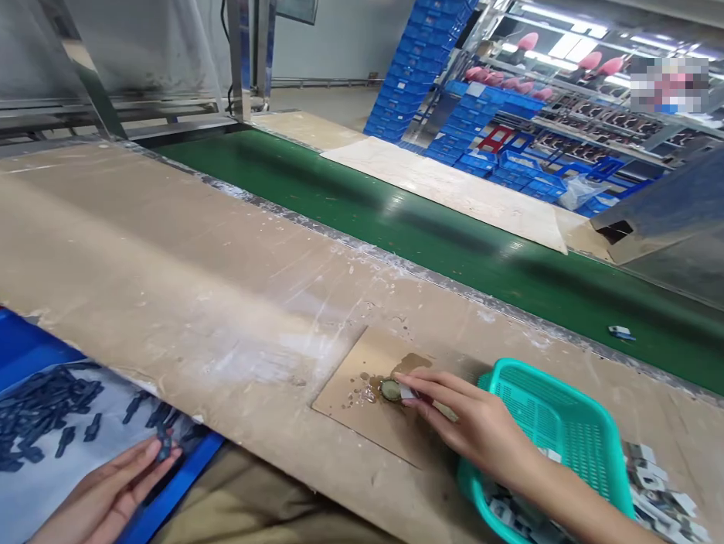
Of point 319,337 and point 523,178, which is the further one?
point 523,178

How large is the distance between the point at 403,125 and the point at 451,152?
0.647 metres

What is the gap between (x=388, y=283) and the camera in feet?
1.494

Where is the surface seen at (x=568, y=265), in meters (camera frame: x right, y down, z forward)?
(0.542, -0.023, 0.744)

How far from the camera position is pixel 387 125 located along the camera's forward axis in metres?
2.713

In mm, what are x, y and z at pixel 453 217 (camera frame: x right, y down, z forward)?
(247, -199, 727)

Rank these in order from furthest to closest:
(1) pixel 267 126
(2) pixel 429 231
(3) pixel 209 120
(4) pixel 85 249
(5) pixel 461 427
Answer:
(1) pixel 267 126, (3) pixel 209 120, (2) pixel 429 231, (4) pixel 85 249, (5) pixel 461 427

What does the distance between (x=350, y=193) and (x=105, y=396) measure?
74.4 cm

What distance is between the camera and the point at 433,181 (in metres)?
0.884

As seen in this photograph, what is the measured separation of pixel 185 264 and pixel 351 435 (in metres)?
0.368

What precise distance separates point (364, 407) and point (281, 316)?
18.1 cm

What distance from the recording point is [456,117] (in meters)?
2.521

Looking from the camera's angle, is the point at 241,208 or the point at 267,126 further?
the point at 267,126

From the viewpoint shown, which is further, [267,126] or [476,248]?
[267,126]

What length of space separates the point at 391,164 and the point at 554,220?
625 mm

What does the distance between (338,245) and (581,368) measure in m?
0.503

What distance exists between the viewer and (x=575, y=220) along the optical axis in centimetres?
106.1

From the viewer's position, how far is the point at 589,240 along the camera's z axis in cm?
92.9

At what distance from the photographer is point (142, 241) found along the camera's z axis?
1.104 ft

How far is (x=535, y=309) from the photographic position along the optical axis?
0.544 meters

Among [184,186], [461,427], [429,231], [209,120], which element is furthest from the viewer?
[209,120]

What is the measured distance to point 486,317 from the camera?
1.583ft

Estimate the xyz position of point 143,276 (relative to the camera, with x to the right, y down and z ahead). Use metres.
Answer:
(-0.307, 0.009, 0.305)
